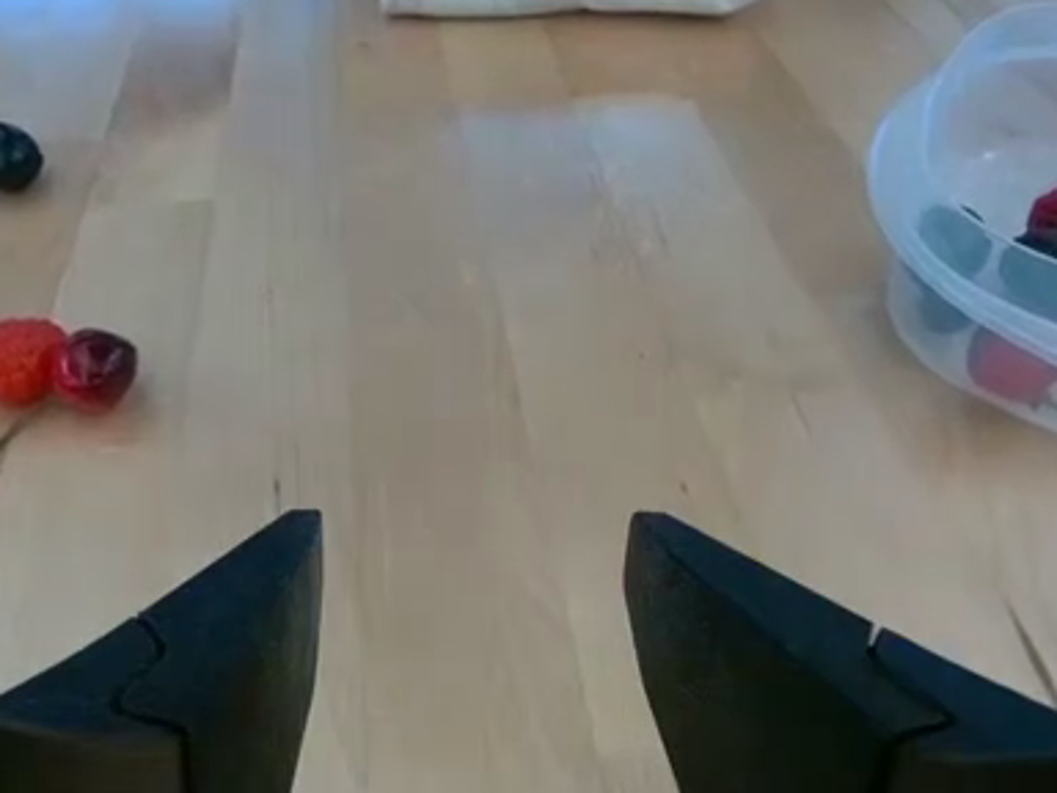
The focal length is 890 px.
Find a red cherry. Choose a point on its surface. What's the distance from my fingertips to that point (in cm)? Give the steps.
Where the fingertips would meet: pixel (481, 551), depth ≈ 11.0 cm
Red cherry: pixel (100, 359), depth ≈ 23.8 cm
Forward = object depth − fingertip depth = 23.8 − 11.0 = 12.8 cm
Right of the fingertips ≈ -9.0 cm
Down from the fingertips ≈ -2.9 cm
Straight-line distance = √(forward² + right² + down²) = √(12.8² + (-9.0)² + (-2.9)²) = 15.9 cm
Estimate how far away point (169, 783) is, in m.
0.06
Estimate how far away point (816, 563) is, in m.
0.21
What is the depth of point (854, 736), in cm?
6.1
